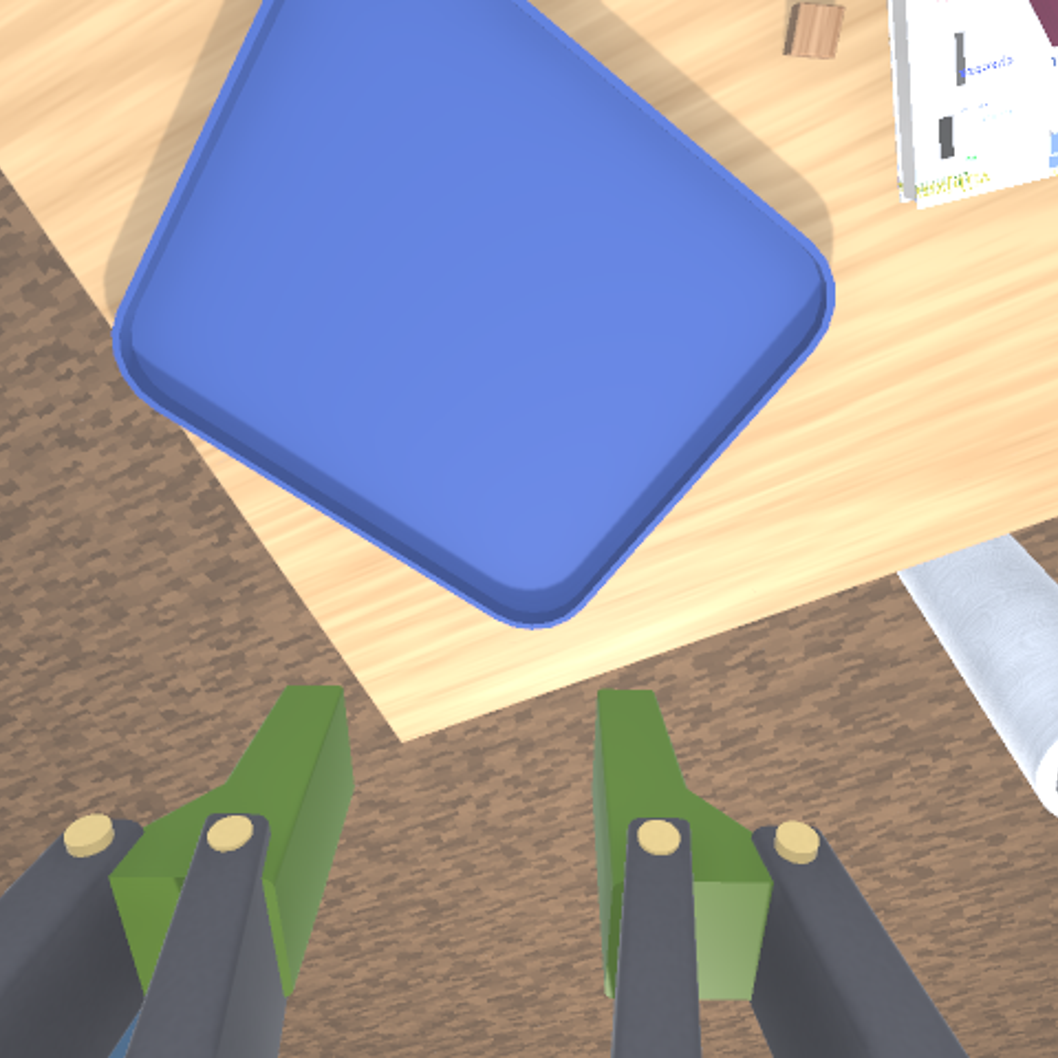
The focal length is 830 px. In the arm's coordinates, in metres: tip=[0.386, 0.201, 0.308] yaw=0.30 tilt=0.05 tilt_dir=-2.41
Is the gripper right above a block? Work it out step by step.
Block: pixel (814, 29)
Where the gripper would land: (555, 299)
Gap right in the picture ≈ 0.098 m
Gap up in the picture ≈ 0.107 m
Picture right, in the arm's axes = (cos(yaw), sin(yaw)) = (cos(0.30), sin(0.30)) = (0.955, 0.296)
Picture up, in the arm's axes = (-sin(yaw), cos(yaw)) = (-0.296, 0.955)
Move = gap right × picture right + gap up × picture up = 0.098 × (0.955, 0.296) + 0.107 × (-0.296, 0.955) = (0.062, 0.131) m
Target = tip + move = (0.386, 0.201) + (0.062, 0.131) = (0.448, 0.332) m
Distance to move = √(0.062² + 0.131²) = 0.145 m
Lined up (within 0.02 m)? 0.145 ≥ 0.02, so no
